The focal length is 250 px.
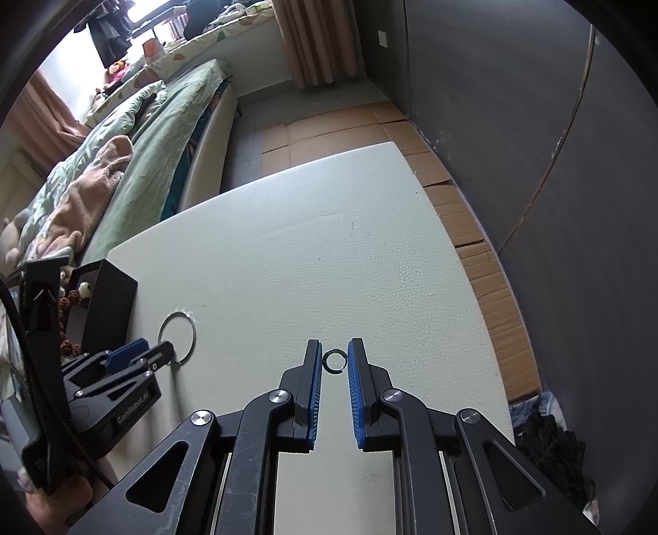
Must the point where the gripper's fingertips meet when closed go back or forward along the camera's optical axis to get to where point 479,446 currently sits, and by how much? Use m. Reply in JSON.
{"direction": "back", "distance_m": 0.079}

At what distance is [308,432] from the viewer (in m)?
0.068

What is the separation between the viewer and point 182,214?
0.267m

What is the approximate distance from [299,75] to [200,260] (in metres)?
1.445

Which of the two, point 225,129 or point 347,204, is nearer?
point 347,204

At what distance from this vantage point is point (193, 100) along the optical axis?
0.629 m

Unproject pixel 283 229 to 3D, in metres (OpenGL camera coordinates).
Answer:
(-0.044, 0.048, -0.220)

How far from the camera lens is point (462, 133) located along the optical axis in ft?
1.922

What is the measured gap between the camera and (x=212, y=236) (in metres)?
0.238

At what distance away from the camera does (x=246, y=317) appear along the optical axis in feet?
0.631

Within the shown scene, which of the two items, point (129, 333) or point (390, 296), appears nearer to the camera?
point (390, 296)

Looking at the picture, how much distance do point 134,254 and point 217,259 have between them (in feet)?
0.523

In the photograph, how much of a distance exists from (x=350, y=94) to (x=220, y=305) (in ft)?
4.704

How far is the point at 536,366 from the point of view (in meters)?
0.469

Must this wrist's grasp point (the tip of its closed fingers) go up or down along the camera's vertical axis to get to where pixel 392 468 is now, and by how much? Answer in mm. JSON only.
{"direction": "down", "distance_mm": 80}

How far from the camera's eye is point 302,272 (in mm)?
198

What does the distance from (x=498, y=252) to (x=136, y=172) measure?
0.944 m

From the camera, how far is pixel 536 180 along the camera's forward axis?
1.197ft

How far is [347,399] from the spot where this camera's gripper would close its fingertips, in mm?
46

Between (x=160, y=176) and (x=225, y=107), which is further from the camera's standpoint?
(x=225, y=107)

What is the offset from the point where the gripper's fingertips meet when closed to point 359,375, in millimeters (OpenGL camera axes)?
(9, 3, 41)

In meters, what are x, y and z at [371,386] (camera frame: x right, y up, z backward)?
(0.013, -0.036, -0.082)

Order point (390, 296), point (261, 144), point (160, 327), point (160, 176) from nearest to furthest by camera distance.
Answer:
point (390, 296)
point (160, 327)
point (160, 176)
point (261, 144)

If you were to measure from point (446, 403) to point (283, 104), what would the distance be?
5.251ft

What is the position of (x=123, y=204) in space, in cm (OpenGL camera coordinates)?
(-40.4, 15.3, -34.7)

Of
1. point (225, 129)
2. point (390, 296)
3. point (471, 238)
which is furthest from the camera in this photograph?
point (225, 129)
